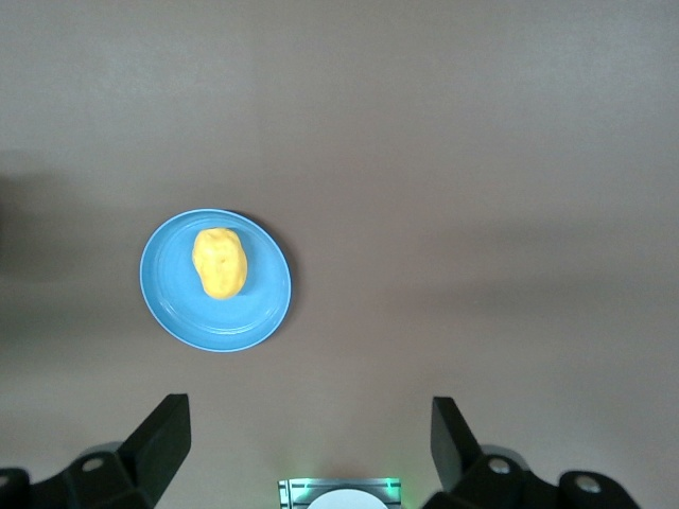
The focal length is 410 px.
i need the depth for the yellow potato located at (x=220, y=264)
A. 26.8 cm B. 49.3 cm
B
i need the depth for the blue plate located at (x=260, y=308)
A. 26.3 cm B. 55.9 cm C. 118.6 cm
B
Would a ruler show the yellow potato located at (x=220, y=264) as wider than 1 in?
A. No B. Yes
B
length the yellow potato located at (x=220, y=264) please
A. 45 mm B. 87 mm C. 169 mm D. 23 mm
B
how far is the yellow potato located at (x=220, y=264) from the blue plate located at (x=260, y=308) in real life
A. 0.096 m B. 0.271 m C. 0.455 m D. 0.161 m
A
